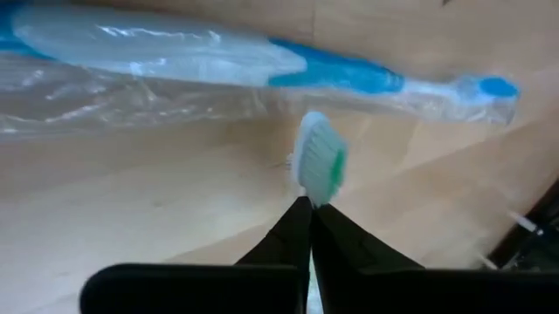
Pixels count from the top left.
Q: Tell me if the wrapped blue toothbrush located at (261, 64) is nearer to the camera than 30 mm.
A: no
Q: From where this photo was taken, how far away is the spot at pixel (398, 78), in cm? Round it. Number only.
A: 10
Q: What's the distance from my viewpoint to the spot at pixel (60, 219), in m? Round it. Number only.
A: 0.08
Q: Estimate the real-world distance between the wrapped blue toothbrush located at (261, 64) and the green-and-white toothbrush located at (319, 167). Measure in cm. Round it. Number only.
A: 4
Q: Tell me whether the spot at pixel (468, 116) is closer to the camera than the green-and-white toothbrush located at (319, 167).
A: no
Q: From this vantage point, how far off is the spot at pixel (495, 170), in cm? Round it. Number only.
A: 23
